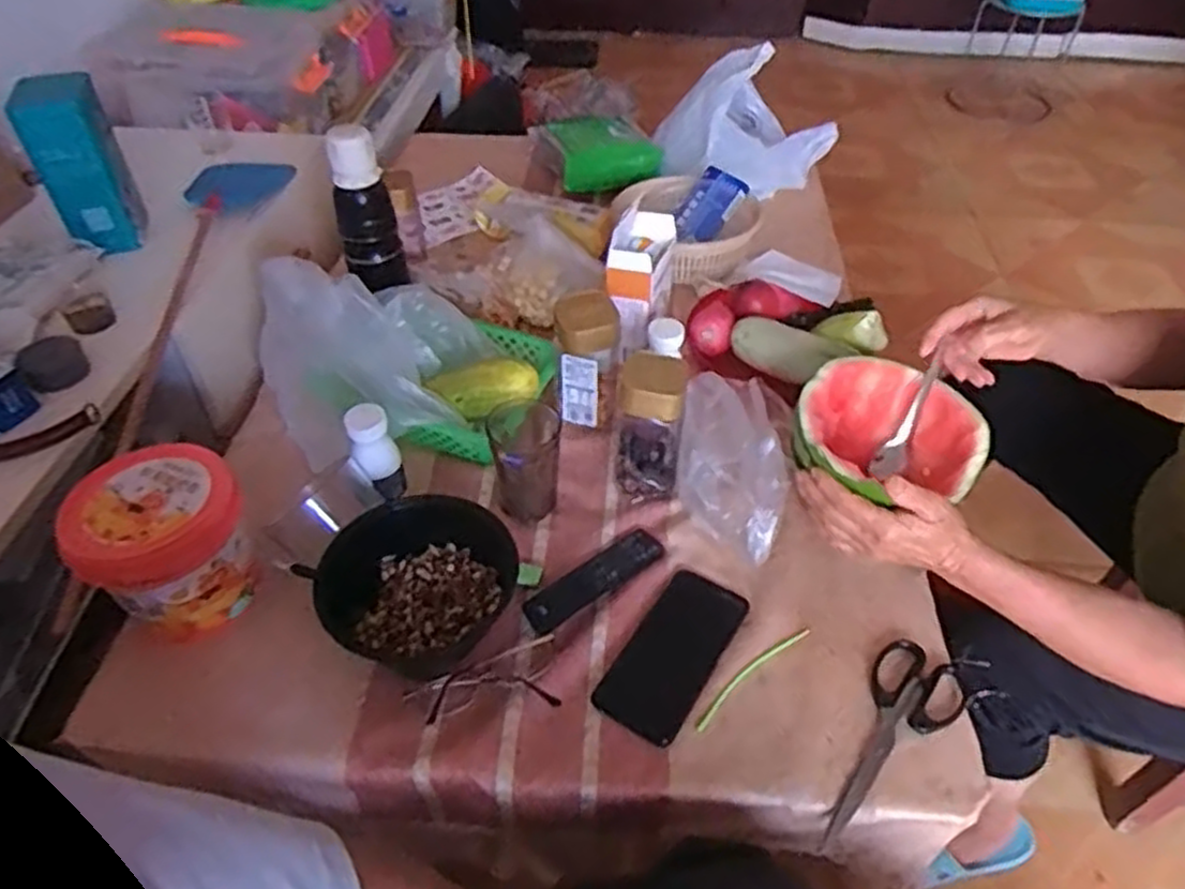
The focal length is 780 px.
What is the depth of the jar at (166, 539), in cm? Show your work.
Opposite edges: (55, 539), (249, 539)
Real span across the line of sight: about 17.2 cm
Apparent span = 249 - 55 = 194 px
Distance from the camera = focal length * real span / apparent span = 780 * 17.2 / 194 = 69.2 cm
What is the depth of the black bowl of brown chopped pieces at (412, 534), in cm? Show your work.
Opposite edges: (309, 577), (517, 576)
Real span across the line of sight: about 18.5 cm
Apparent span = sqrt((517 - 309)^2 + (577 - 576)^2) = 208 px
Distance from the camera = focal length * real span / apparent span = 780 * 18.5 / 208 = 69.4 cm
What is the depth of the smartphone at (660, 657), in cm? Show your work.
Opposite edges: (711, 580), (626, 728)
Real span across the line of sight: about 15.3 cm
Apparent span = sqrt((711 - 626)^2 + (728 - 580)^2) = 171 px
Distance from the camera = focal length * real span / apparent span = 780 * 15.3 / 171 = 69.8 cm
